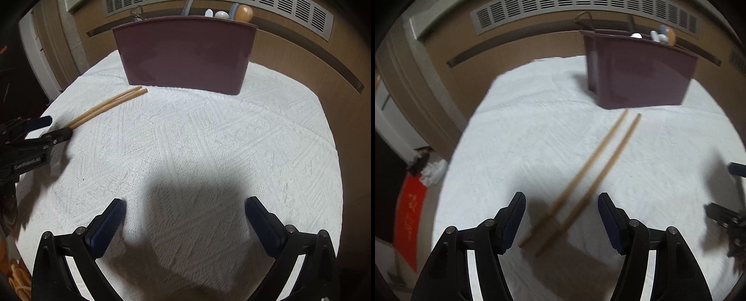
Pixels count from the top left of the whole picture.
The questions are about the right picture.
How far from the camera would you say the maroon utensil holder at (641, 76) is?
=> 5.4 inches
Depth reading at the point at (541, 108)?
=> 7.9 inches
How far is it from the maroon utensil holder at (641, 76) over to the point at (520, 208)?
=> 7.7 inches
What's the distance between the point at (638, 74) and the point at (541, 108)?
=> 5.6 inches
